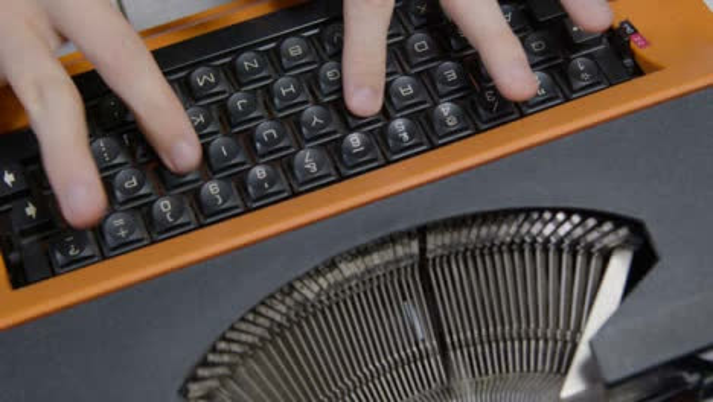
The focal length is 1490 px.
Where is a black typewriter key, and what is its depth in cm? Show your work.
Position in the image: (72, 250)
Endpoints: (51, 258), (95, 244)
Size in the image = sqrt((95 - 51)^2 + (258 - 244)^2) = 46 px
Actual size ≈ 1.6 cm
Distance = focal length * actual size / size in the image = 1490 * 1.6 / 46 = 51.8 cm
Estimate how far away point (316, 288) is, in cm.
53.5
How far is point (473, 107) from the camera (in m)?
0.550
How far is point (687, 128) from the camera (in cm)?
54.5
